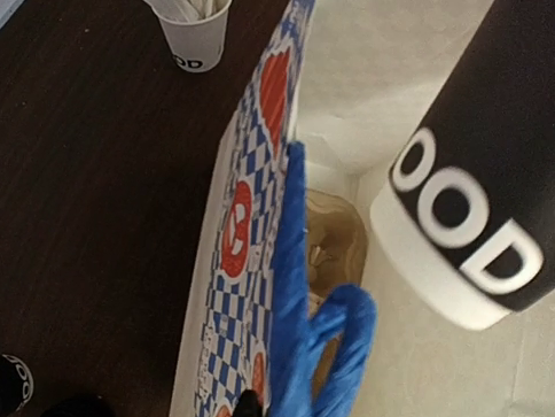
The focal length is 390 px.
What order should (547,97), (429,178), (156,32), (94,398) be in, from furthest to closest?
(156,32) → (94,398) → (429,178) → (547,97)

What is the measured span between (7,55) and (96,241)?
33.1cm

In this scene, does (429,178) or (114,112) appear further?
(114,112)

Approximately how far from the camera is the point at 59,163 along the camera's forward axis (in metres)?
0.411

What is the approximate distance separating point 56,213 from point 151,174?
124 millimetres

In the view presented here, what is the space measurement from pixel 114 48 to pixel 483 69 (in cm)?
49.6

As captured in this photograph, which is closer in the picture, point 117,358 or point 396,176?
point 396,176

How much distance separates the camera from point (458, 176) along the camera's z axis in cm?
8.8

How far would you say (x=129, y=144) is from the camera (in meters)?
0.427

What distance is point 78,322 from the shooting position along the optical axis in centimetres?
37.0

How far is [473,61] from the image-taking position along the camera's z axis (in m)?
0.088

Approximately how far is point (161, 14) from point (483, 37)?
1.135ft

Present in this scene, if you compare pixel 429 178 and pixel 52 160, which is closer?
pixel 429 178

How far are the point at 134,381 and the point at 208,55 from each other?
1.237 ft

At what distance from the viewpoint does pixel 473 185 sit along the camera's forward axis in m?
0.085

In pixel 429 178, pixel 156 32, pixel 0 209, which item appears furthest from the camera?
pixel 156 32

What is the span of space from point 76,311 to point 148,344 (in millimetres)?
89

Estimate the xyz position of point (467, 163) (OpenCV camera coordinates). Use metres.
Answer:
(0.046, -0.011, 0.086)

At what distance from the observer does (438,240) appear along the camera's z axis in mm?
94

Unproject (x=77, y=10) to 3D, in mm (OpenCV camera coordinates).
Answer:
(-296, -295, 470)

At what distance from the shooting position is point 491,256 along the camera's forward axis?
0.087 m

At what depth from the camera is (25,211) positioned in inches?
15.43

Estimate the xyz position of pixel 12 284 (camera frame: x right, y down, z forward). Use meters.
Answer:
(-0.307, 0.089, 0.369)
